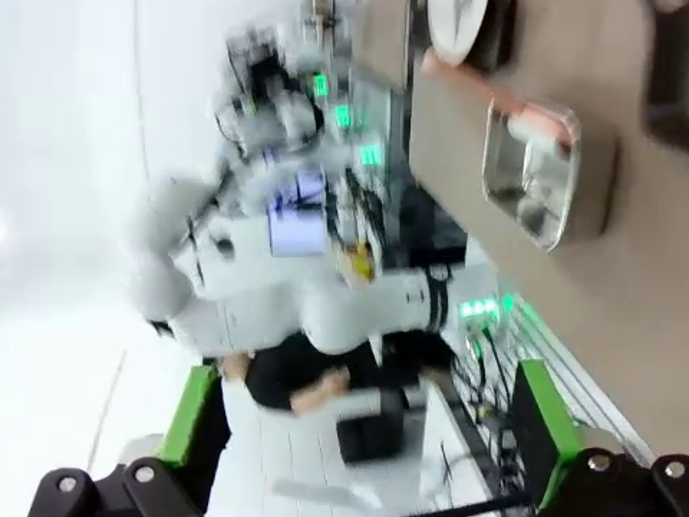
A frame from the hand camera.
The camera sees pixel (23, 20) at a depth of 387 cm.
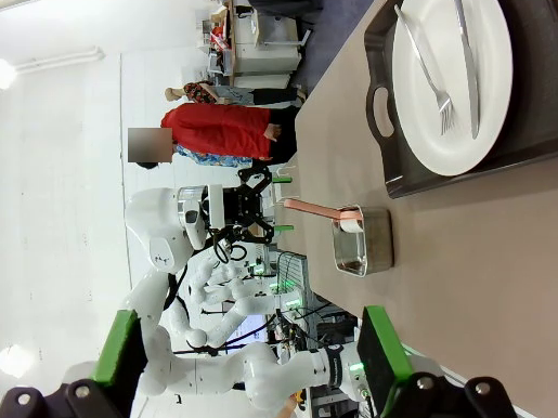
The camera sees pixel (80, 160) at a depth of 489 cm.
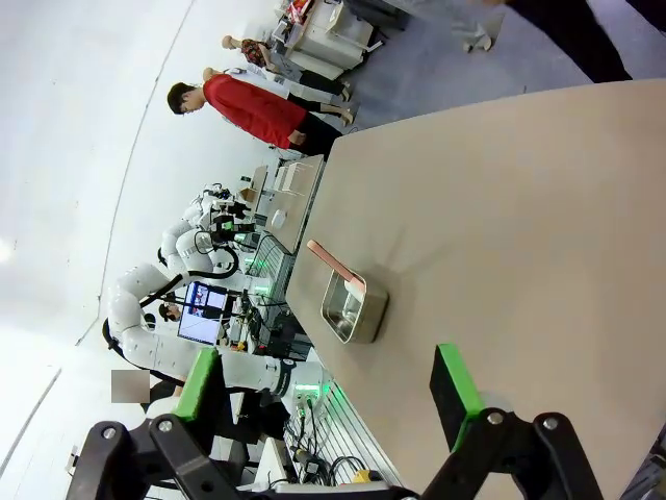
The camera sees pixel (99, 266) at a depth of 446 cm.
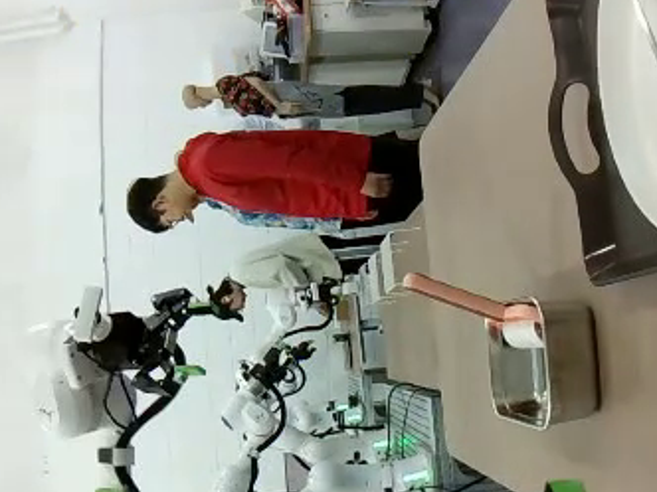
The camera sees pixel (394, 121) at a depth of 562 cm.
